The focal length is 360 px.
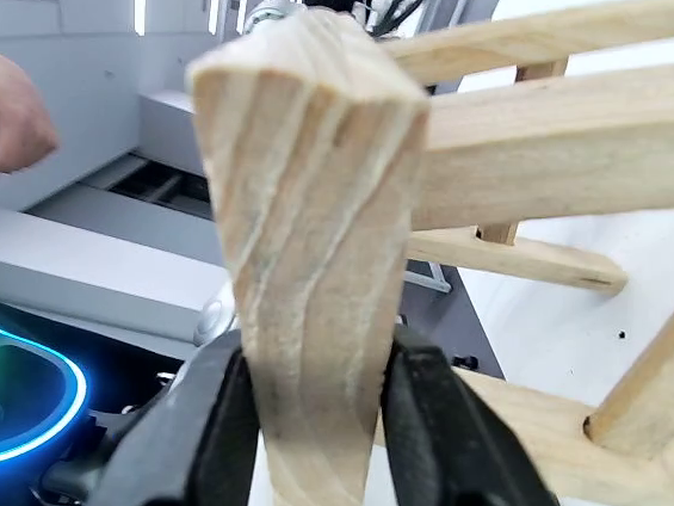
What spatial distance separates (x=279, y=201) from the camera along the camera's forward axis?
6.1 cm

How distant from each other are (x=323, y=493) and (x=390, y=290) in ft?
0.227

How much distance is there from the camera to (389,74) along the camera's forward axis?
0.063 metres

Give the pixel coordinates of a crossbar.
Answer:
(515, 263)

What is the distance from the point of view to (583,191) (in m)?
0.073

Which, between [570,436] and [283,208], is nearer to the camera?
[283,208]

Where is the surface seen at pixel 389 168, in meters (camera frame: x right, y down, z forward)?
(0.008, -0.013, 0.059)

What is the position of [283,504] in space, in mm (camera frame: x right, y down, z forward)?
(-16, 75, 101)

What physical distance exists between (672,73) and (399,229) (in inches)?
2.50

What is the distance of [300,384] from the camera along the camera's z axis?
0.244 ft

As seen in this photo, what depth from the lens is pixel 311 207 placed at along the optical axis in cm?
6.2

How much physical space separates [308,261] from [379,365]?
2.7cm

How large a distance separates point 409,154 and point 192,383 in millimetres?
55

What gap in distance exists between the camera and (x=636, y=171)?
0.068 m

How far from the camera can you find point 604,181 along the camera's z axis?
7.1 cm

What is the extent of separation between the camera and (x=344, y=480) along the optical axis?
0.092 m

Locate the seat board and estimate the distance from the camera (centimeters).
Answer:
(313,214), 6.2 centimeters

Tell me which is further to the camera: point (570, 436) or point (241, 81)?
point (570, 436)
